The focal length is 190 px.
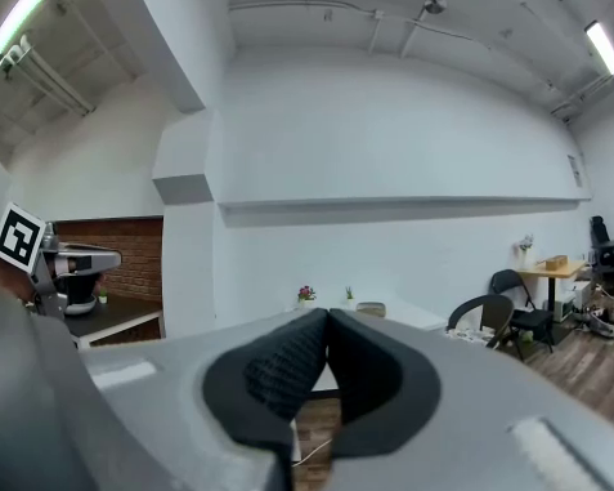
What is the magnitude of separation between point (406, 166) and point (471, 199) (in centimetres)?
77.0

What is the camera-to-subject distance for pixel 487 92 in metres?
1.290

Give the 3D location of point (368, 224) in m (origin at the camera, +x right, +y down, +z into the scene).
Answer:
(0.466, -0.149, 1.410)

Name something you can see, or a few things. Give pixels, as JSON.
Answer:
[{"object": "case", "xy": [367, 309]}]

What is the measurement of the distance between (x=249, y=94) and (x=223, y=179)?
2.548 ft

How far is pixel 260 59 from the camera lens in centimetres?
130.7

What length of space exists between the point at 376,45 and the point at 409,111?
2.900 ft

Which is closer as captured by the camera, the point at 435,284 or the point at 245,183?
the point at 245,183

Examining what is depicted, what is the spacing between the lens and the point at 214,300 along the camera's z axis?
1.213 meters

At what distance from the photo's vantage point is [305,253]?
140.9 centimetres

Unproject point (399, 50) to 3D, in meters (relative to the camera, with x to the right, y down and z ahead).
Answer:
(0.930, -1.993, 1.256)

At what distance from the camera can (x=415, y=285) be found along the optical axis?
4.589ft

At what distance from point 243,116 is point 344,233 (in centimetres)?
120.3

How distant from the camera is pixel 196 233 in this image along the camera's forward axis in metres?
1.228

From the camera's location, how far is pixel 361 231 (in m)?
1.410

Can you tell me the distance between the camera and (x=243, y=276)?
55.56 inches
